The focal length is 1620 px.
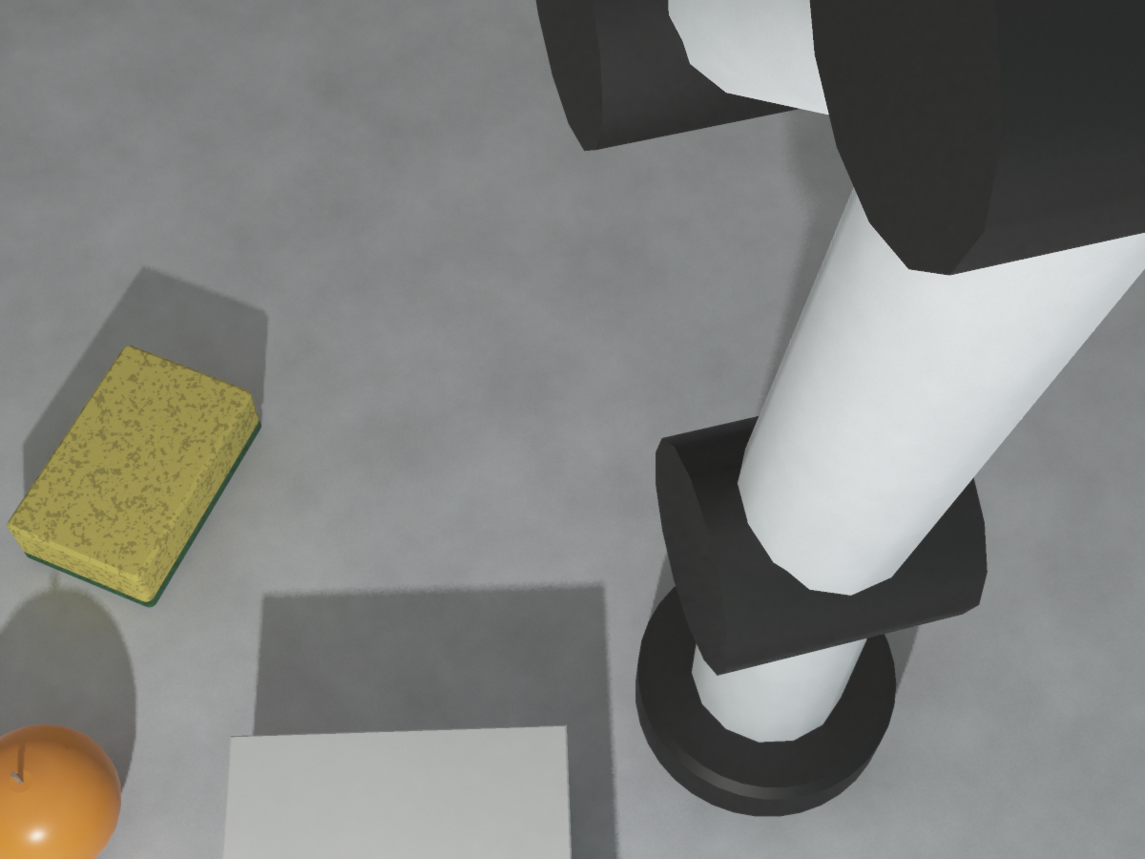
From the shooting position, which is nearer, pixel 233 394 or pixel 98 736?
pixel 98 736

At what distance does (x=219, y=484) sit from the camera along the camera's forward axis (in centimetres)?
80.3

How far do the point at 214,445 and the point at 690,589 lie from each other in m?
0.286

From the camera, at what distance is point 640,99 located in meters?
0.442

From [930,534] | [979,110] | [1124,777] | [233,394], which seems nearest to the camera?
[979,110]

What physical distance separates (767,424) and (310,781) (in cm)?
29.1

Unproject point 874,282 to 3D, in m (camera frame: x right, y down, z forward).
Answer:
(0.071, -0.035, 0.379)

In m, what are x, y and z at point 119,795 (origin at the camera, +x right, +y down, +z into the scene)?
(-0.198, 0.160, 0.705)

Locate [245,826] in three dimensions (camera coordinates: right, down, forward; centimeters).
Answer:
(-13.6, 16.5, 67.4)

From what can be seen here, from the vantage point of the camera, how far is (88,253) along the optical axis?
0.882 meters

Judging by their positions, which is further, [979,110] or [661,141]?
[661,141]

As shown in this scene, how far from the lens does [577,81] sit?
0.467m

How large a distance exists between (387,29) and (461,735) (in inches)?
18.20

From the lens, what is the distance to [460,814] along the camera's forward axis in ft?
2.223

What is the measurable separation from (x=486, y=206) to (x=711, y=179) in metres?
0.128

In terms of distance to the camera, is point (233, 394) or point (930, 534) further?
point (233, 394)

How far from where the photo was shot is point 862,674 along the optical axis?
2.396ft

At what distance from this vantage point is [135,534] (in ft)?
2.498

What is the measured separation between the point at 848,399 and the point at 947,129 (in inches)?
6.09

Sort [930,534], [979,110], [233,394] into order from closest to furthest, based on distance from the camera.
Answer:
[979,110]
[930,534]
[233,394]

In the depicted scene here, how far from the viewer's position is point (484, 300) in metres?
0.870

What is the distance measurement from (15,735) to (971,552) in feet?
1.341

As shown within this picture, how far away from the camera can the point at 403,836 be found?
673mm
